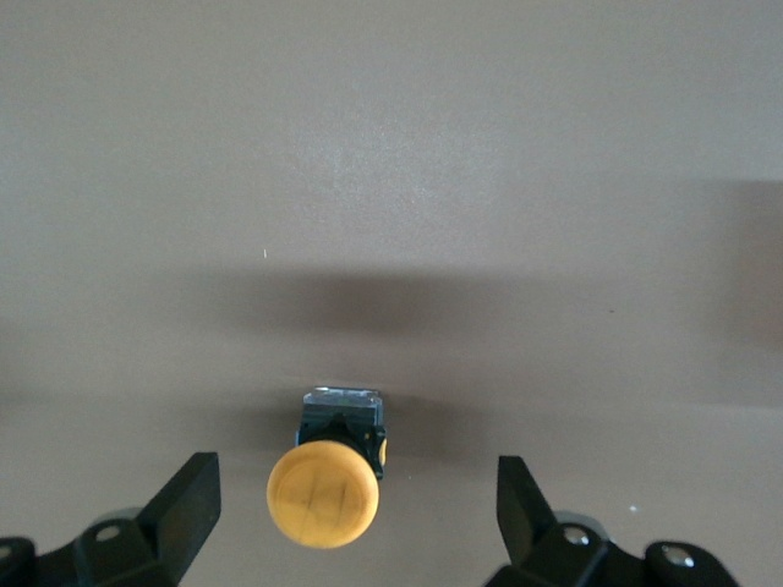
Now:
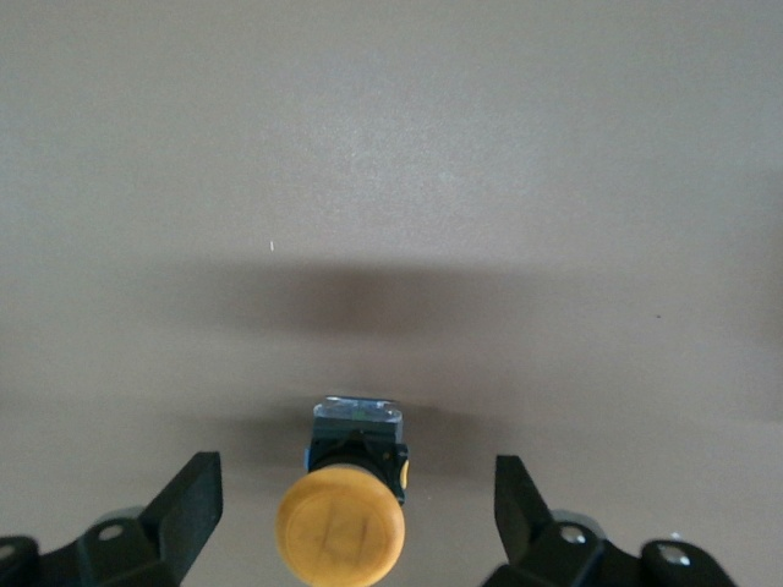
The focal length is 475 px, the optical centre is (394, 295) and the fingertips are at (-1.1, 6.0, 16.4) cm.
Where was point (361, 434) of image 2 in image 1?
[344, 417]
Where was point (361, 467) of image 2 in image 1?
[342, 443]
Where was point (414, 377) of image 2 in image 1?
[394, 369]
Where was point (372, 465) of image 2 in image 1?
[352, 441]
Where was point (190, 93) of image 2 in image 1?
[190, 119]
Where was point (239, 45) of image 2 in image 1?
[233, 77]
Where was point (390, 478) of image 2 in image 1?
[370, 455]
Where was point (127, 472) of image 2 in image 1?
[136, 459]
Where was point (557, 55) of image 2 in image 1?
[514, 80]
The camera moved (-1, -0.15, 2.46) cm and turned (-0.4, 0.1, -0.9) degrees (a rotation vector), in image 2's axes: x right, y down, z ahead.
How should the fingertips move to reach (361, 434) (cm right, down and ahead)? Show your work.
Same point in image 1: (344, 417)
Lens distortion: small
Without the rotation = (344, 417) rotated by (0.4, -0.1, 0.9) degrees = (341, 413)
Parallax in y = 413 − 434 = -21 px
Pixels from centre = 413 − 295 = 118 px
Depth = (focal length × move down − pixels from centre × move ahead) / parallax = (475 × (-0.15) − 118 × 2.46) / (-21) = (-71.25 − 290.28) / (-21) = -361.53 / (-21) = 17.2 cm
Right of the camera = (x − centre x) × depth / focal length = (361 − 394) × 17.2 / 475 = -1.2 cm
Down from the camera = (y − centre y) × depth / focal length = (434 − 295) × 17.2 / 475 = 5.0 cm
From the fingertips = (right, down, depth) − fingertips = (-1.2, 5.0, 17.2) − (-1.1, 6.0, 16.4) = (-0.1, -1.0, 0.8) cm
Is that point where the fingertips would close? maybe
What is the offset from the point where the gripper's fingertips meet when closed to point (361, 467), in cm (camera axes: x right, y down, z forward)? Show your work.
Same point in image 1: (342, 443)
Lens distortion: small
Without the rotation = (342, 443) rotated by (0.4, -0.1, 0.9) degrees = (339, 439)
Parallax in y = 439 − 467 = -28 px
Pixels from centre = 439 − 295 = 144 px
Depth = (focal length × move down − pixels from centre × move ahead) / parallax = (475 × (-0.15) − 144 × 2.46) / (-28) = (-71.25 − 354.24) / (-28) = -425.49 / (-28) = 15.2 cm
Right of the camera = (x − centre x) × depth / focal length = (361 − 394) × 15.2 / 475 = -1.1 cm
Down from the camera = (y − centre y) × depth / focal length = (467 − 295) × 15.2 / 475 = 5.5 cm
From the fingertips = (right, down, depth) − fingertips = (-1.1, 5.5, 15.2) − (-1.1, 6.0, 16.4) = (0.0, -0.5, -1.2) cm
Is that point where the fingertips would close? yes
